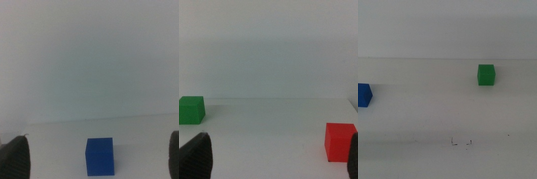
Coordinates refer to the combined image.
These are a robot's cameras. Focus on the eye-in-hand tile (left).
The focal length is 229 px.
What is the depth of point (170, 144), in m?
0.116
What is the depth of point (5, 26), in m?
0.576
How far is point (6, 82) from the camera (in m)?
0.624
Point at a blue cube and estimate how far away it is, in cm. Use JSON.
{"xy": [99, 156], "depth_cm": 41.3}
